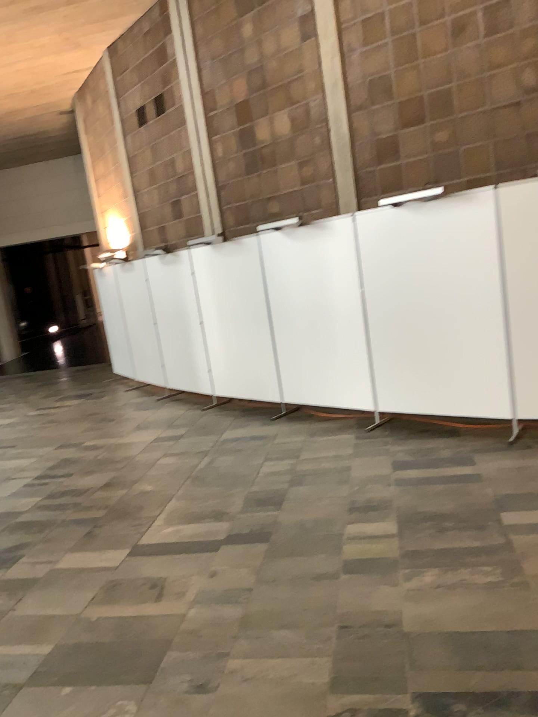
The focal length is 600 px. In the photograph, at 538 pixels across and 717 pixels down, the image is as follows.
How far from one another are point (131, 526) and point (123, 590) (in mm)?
873

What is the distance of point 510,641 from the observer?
242 centimetres

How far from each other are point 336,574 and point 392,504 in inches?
34.3

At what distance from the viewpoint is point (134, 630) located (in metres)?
2.90

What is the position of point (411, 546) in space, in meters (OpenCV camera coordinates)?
(0.80, 1.08, 3.29)

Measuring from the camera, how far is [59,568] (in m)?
3.67

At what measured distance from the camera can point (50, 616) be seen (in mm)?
3145

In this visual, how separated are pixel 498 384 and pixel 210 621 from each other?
3.03 meters

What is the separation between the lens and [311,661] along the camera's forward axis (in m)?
2.50

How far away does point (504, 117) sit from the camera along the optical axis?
464 centimetres

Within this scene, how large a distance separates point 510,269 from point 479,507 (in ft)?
6.14

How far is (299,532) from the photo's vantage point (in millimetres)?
3670

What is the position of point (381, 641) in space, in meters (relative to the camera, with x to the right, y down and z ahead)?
(0.49, 1.24, 2.55)

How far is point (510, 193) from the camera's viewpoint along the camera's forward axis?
4.42 meters

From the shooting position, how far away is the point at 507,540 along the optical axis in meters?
3.21

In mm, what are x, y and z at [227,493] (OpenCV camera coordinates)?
(-307, 1073, 4488)
